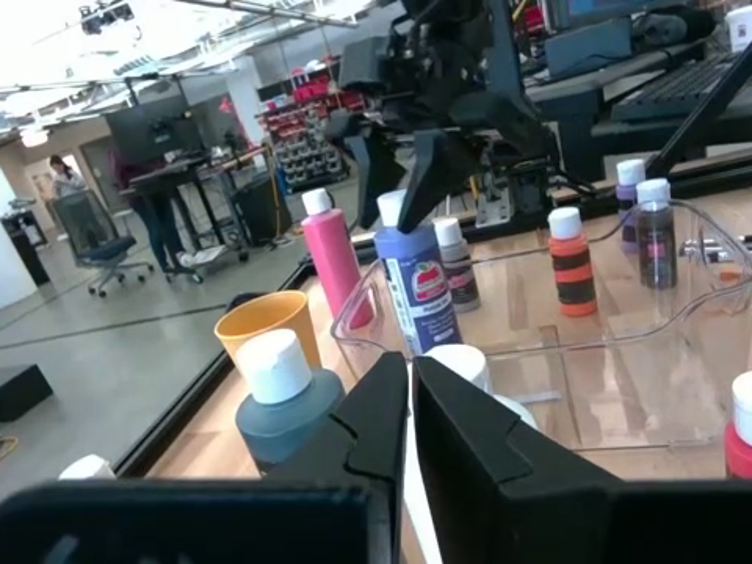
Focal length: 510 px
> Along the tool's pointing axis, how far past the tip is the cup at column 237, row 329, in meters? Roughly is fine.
It's 0.30 meters.
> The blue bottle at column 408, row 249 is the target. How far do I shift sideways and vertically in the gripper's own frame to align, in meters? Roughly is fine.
Move the gripper 0.02 meters to the right and 0.04 meters down.
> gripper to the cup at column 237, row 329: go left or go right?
Going by the photo, left.
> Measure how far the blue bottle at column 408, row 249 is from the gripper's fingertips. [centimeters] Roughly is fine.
26 centimeters away.
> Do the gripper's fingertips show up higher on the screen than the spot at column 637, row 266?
No.
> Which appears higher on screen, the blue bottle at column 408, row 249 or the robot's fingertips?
The blue bottle at column 408, row 249 is higher in the picture.
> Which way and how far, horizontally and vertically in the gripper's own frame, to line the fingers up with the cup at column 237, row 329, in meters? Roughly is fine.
To center the cup at column 237, row 329 on the tool axis, the gripper moves 0.12 meters to the left and 0.13 meters down.
